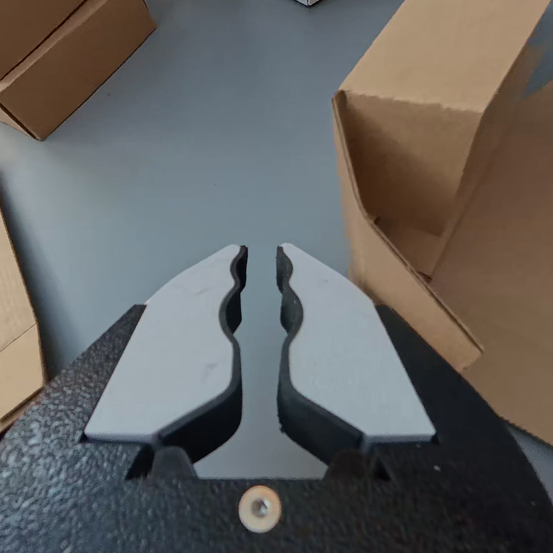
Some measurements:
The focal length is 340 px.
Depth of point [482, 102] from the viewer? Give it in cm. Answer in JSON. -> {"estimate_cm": 9}
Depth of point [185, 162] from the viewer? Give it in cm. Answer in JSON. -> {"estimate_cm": 24}
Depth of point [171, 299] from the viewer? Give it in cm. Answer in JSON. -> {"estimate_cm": 9}
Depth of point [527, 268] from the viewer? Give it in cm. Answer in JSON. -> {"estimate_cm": 17}
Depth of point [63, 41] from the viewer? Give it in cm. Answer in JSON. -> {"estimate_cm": 25}
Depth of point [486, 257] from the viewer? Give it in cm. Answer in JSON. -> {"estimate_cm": 18}
